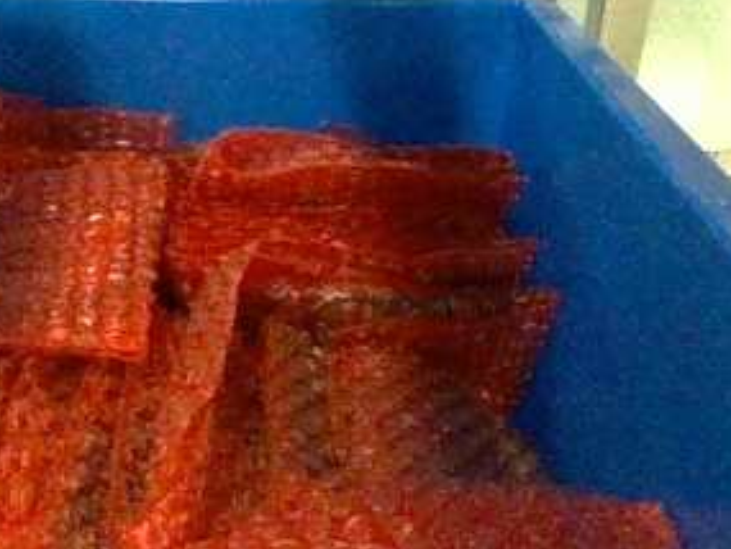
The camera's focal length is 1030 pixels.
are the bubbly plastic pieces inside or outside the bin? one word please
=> inside
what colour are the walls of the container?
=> blue
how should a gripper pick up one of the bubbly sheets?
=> pinch it gently by a free edge and lift slowly so the others don't come along with it.
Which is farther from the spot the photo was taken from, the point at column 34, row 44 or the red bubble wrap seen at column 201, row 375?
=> The point at column 34, row 44.
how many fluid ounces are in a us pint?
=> 16 fluid ounces
